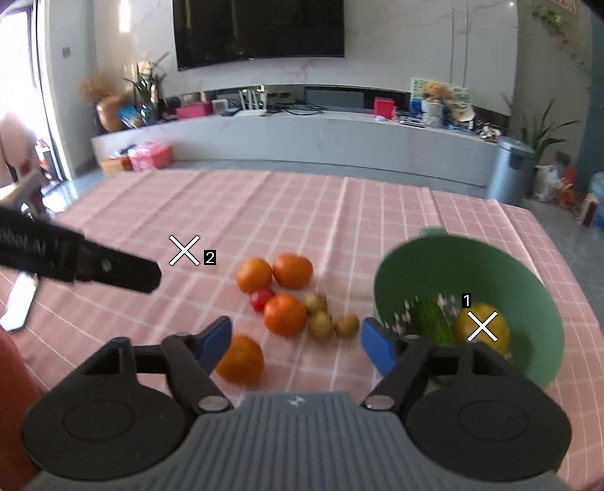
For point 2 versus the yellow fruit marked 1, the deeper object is point 2.
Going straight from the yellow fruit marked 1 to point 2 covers 389 mm.
